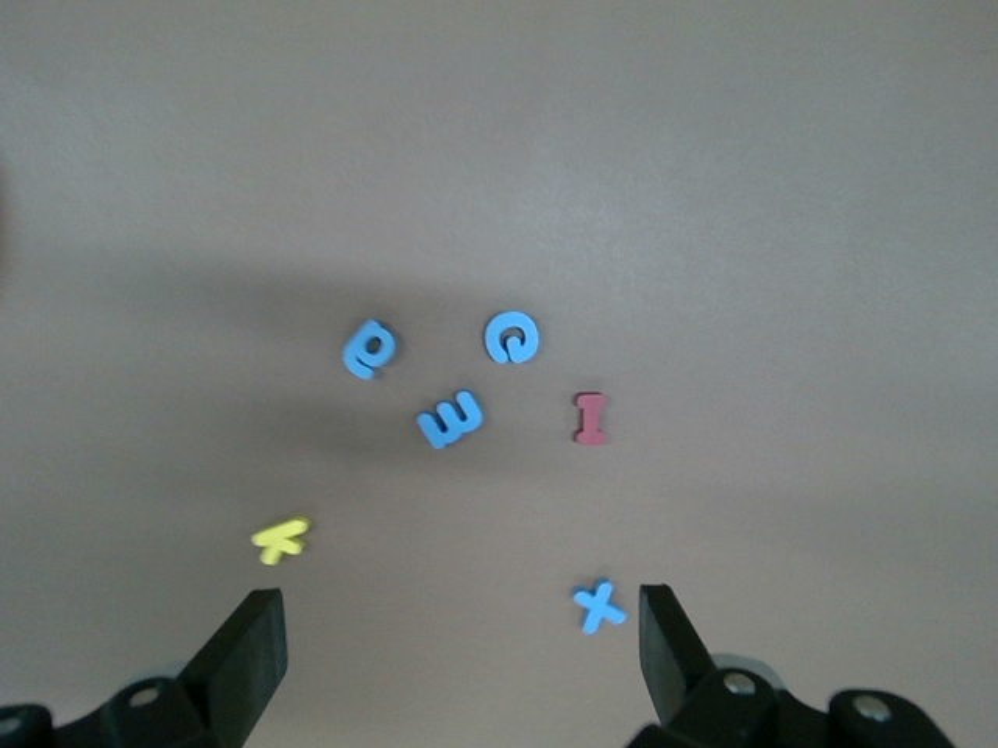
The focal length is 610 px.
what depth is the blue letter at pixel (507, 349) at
Maybe 36 centimetres.
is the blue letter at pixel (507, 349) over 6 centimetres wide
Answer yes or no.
no
